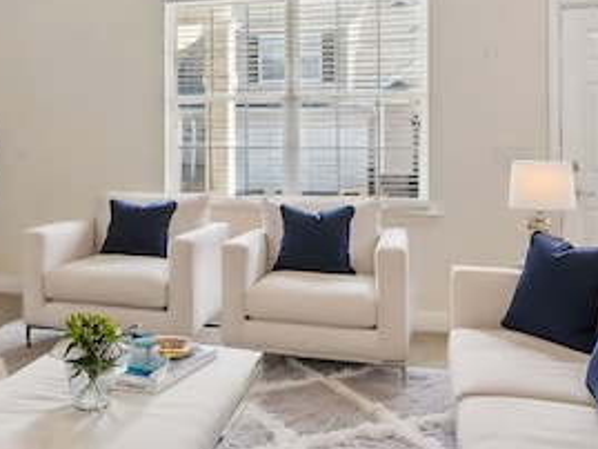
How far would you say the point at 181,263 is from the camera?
3.86 metres

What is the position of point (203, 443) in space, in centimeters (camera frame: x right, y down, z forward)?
(-28, 61, 213)

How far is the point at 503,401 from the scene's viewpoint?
2.47 m

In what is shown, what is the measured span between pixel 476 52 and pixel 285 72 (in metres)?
1.23

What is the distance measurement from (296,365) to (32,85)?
9.40 ft

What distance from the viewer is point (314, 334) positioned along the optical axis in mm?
3800

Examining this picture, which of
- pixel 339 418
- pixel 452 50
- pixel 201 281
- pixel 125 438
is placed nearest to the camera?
pixel 125 438

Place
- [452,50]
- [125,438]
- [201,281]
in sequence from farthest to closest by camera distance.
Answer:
1. [452,50]
2. [201,281]
3. [125,438]

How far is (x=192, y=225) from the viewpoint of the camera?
448 centimetres

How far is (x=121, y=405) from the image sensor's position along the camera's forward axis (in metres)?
2.30

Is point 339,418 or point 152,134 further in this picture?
point 152,134

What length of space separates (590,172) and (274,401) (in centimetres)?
247

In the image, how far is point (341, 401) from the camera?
3510 millimetres

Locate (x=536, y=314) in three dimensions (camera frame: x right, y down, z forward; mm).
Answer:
(888, 330, 3091)

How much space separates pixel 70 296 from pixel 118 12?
2.19 m

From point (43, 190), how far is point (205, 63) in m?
1.52

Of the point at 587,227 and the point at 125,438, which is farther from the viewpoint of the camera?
the point at 587,227

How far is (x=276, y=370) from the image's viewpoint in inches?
153

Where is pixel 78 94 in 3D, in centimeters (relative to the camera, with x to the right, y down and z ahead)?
(-159, -94, 512)

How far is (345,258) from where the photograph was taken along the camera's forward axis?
4214 mm

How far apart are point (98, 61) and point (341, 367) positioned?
2.73 m

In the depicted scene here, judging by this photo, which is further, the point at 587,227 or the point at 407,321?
the point at 587,227

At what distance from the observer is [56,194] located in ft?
17.2
